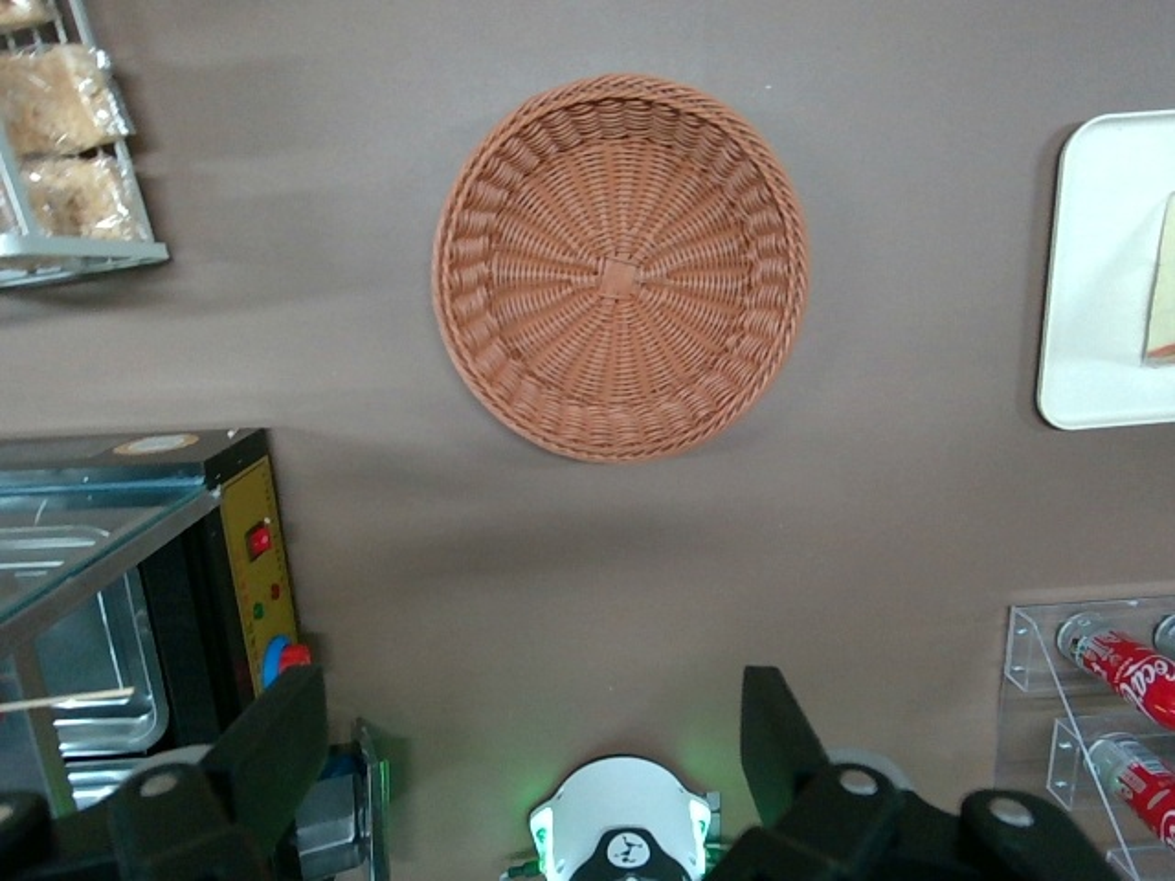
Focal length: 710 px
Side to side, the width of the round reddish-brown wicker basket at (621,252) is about 289 mm.
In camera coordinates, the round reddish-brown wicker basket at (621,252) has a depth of 590 mm.
